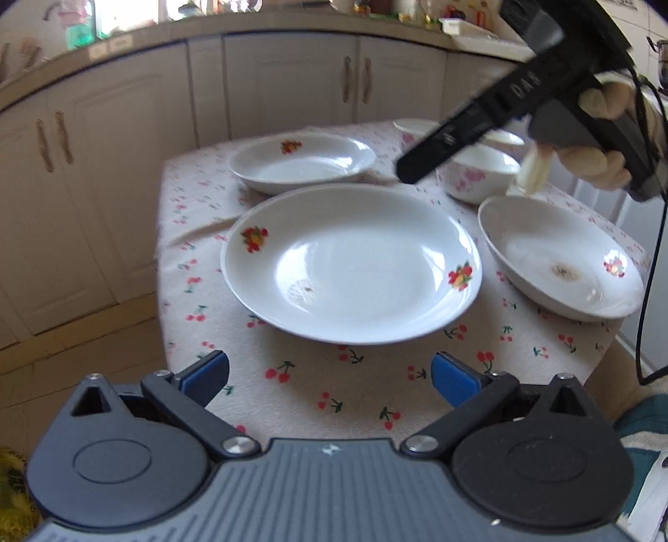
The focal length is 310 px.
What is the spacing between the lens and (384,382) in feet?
0.539

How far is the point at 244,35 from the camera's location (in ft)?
1.809

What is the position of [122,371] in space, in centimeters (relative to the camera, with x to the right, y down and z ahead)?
(-62.0, 27.1, 74.6)

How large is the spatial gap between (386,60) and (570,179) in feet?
2.091

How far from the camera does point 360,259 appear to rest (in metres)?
0.241

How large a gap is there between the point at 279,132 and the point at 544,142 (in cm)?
74.5

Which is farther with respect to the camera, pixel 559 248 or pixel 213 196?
pixel 213 196

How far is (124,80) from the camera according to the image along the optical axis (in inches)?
18.82

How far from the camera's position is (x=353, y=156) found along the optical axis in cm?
38.9

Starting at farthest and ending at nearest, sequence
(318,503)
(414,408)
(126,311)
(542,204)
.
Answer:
(126,311), (542,204), (414,408), (318,503)

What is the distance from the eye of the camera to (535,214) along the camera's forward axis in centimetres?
27.6

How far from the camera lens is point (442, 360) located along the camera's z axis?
0.424 ft

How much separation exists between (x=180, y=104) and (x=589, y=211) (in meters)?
0.853

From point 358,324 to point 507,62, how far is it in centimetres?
95.5

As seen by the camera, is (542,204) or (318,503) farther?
(542,204)

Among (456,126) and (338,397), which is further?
(338,397)

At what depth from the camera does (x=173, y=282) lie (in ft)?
0.752

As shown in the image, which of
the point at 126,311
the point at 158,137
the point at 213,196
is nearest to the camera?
the point at 213,196

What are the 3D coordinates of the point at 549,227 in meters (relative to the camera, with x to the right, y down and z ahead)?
(0.233, -0.057, 0.270)

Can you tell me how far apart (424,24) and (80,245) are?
4.741 feet

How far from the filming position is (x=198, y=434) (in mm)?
62

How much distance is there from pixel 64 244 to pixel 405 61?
1.137 meters

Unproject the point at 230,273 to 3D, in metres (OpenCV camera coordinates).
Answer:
(-0.061, -0.004, 0.182)
